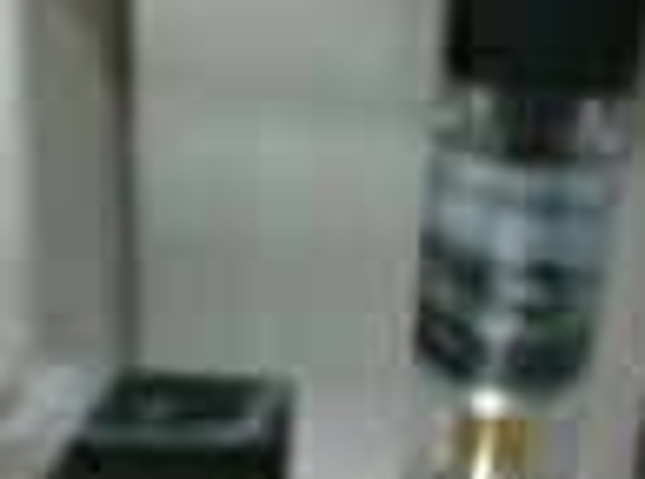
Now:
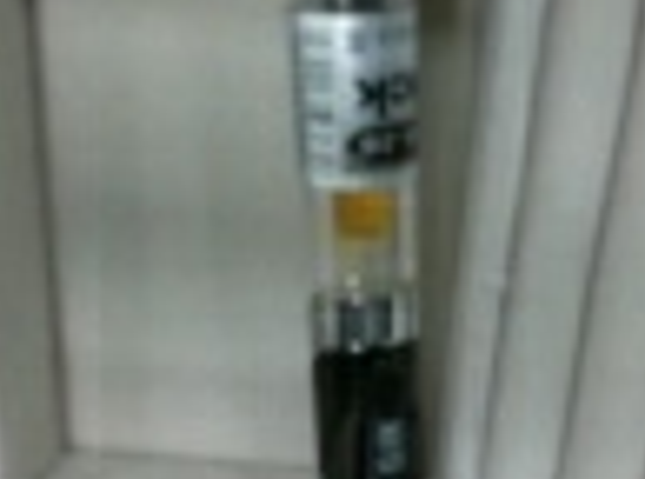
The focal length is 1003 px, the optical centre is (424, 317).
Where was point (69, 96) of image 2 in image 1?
[168, 215]
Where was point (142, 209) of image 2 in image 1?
[251, 354]
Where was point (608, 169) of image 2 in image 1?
out of view
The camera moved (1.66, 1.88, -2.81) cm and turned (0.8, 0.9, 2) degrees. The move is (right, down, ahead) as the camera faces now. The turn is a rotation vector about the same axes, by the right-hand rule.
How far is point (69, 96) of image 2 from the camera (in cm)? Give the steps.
Same point in image 1: (168, 215)
Lens distortion: small
Without the rotation = (168, 215) rotated by (-0.8, -0.9, -2) degrees = (148, 238)
Disparity in y = 238 − 96 = 142 px
Pixels from centre = 238 − 317 = -79 px
Depth = (focal length × move down − pixels from centre × move ahead) ÷ disparity = (1003 × 1.88 − (-79) × (-2.81)) ÷ 142 = (1885.64 − 221.99) ÷ 142 = 1663.65 ÷ 142 = 11.7 cm
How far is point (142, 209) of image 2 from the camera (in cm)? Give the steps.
Same point in image 1: (251, 354)
Lens distortion: small
Without the rotation = (251, 354) rotated by (-0.8, -0.9, -2) degrees = (236, 374)
Disparity in y = 374 − 209 = 165 px
Pixels from centre = 374 − 317 = 57 px
Depth = (focal length × move down − pixels from centre × move ahead) ÷ disparity = (1003 × 1.88 − 57 × (-2.81)) ÷ 165 = (1885.64 − (-160.17)) ÷ 165 = 2045.81 ÷ 165 = 12.4 cm
